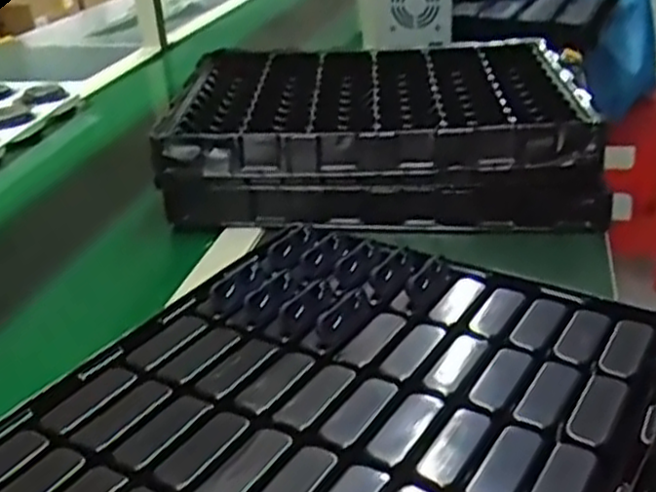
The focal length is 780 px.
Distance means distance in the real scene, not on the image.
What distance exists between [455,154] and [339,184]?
0.122 meters

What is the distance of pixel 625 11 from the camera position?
1.567 meters

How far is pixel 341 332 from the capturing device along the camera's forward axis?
21.01 inches

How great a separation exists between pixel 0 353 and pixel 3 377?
0.085 feet

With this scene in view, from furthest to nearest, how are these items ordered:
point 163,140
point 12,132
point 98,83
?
point 98,83 > point 12,132 > point 163,140

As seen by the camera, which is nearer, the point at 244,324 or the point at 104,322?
the point at 244,324

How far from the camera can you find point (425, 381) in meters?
0.492

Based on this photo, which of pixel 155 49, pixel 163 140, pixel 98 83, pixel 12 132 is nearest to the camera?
pixel 163 140

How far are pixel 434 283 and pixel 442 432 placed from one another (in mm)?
165

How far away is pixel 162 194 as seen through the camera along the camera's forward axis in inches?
32.57

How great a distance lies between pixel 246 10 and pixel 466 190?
5.953ft

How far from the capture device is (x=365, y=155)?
30.67 inches

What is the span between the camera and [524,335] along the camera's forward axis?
54.2cm

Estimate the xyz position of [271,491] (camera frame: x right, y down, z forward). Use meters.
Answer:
(-0.030, 0.131, 0.414)

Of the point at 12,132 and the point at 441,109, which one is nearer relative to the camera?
the point at 441,109

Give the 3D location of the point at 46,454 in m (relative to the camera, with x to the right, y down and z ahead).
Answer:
(-0.162, 0.120, 0.449)

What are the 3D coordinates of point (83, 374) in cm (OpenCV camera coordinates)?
(-16.6, 8.7, 53.0)

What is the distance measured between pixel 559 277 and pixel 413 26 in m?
0.585

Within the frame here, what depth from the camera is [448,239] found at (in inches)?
30.92

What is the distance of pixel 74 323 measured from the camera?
847 millimetres

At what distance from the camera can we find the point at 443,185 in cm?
78.0

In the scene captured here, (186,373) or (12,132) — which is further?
(12,132)

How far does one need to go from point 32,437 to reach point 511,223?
19.37 inches
